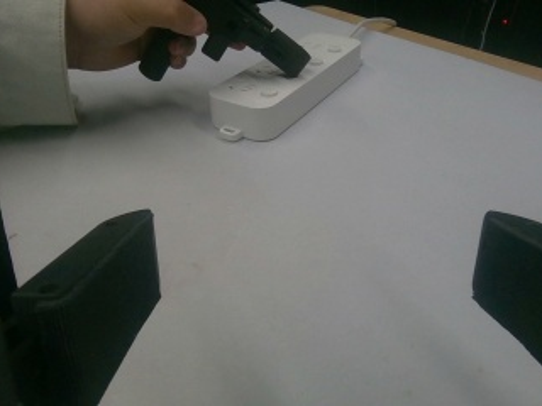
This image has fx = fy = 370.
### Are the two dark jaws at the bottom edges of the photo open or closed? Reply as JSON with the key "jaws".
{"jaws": "open"}

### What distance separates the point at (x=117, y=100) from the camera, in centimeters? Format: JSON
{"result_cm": 37.8}

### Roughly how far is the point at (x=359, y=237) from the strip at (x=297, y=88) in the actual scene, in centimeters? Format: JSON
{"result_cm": 15.7}

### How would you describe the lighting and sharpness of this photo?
Dim and slightly soft

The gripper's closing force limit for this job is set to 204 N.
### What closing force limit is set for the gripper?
204 N

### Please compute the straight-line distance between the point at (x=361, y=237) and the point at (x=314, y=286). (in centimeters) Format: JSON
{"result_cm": 4.8}

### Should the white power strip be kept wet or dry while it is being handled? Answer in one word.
Dry

